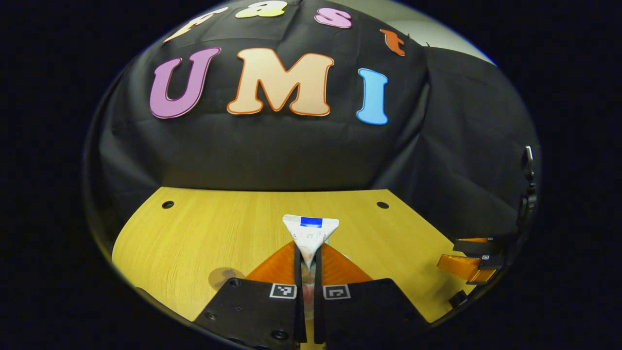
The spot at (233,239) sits 32.9 cm from the camera.
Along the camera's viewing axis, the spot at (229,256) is 27.5 cm out.
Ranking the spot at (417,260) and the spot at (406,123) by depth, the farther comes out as the spot at (406,123).
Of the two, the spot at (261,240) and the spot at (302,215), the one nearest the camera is the spot at (261,240).
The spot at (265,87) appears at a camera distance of 40.4 cm.
